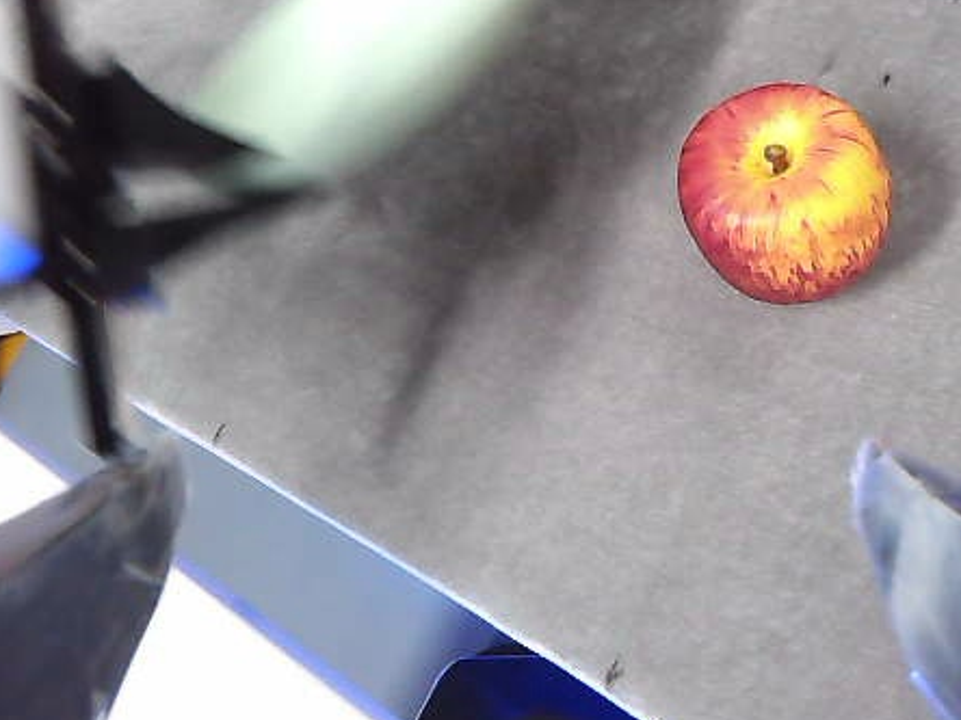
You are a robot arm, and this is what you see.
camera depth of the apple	0.32 m
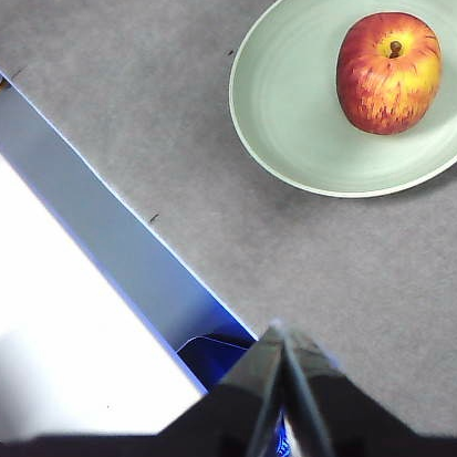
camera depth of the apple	0.32 m
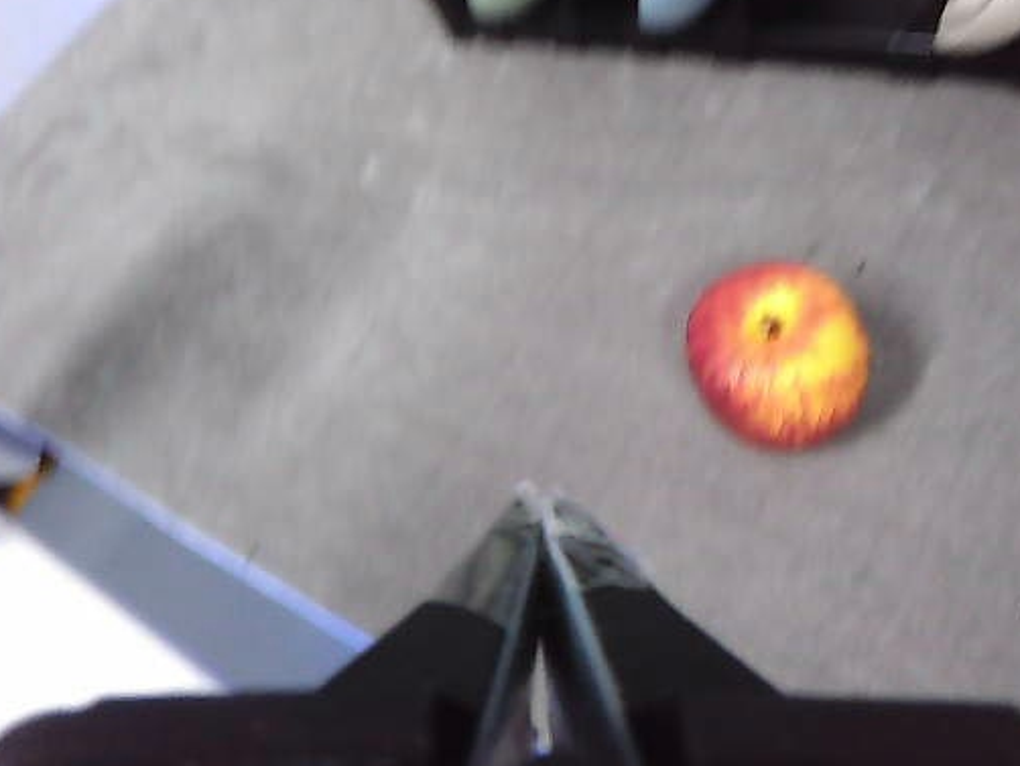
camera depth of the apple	0.35 m
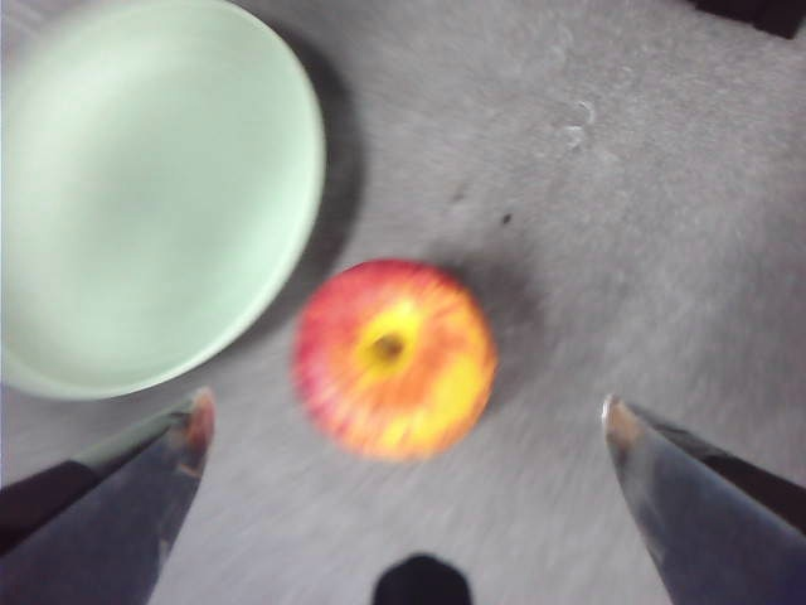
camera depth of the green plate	0.29 m
